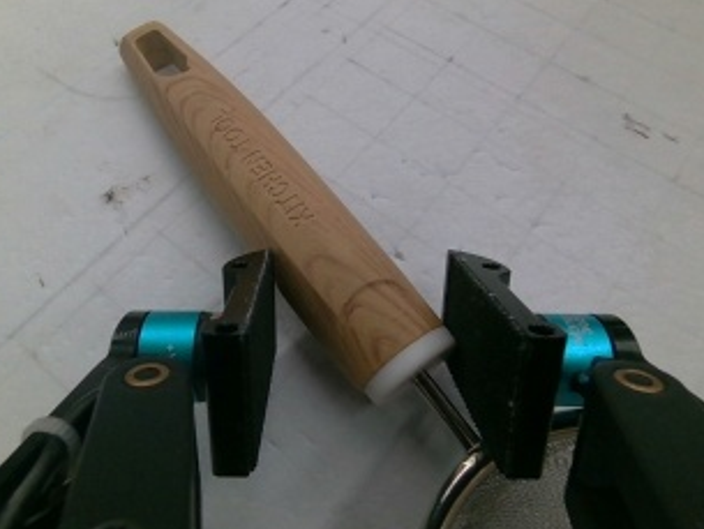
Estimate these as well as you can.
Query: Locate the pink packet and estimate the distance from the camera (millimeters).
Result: I can't spot any pink packet.
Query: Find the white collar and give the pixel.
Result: 405,366
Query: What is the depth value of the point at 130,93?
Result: Depth: 141mm.
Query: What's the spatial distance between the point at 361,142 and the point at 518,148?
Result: The distance is about 44mm.
